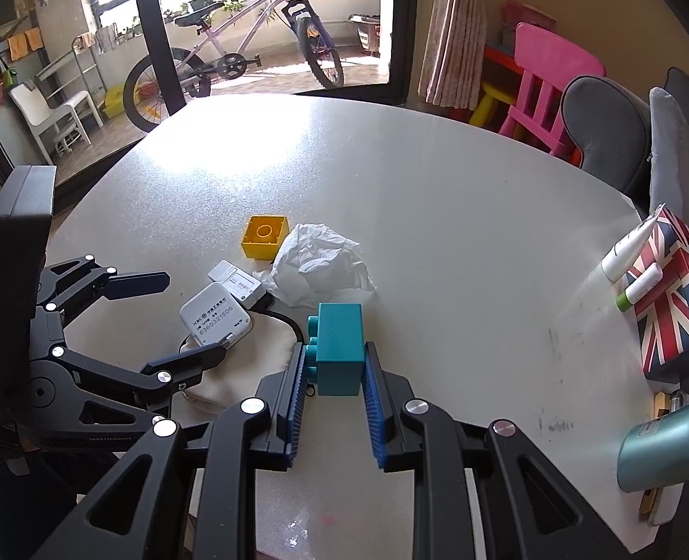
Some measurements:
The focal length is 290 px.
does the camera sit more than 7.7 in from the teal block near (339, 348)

No.

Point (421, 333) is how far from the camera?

It's about 0.200 m away.

